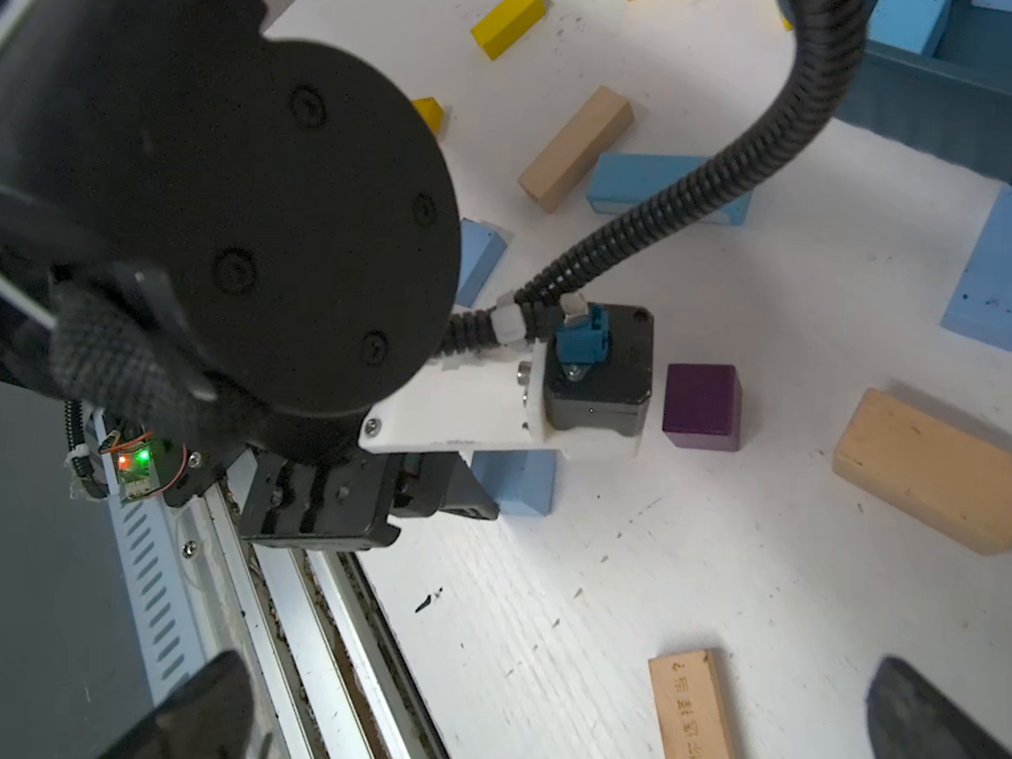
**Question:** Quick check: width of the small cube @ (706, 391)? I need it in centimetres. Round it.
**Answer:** That'd be about 3 cm.

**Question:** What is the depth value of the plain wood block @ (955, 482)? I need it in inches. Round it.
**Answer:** That's 8 in.

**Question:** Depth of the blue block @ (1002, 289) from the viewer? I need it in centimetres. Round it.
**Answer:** Its depth is about 24 cm.

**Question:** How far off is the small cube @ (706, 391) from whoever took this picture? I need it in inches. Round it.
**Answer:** 10 in from the camera.

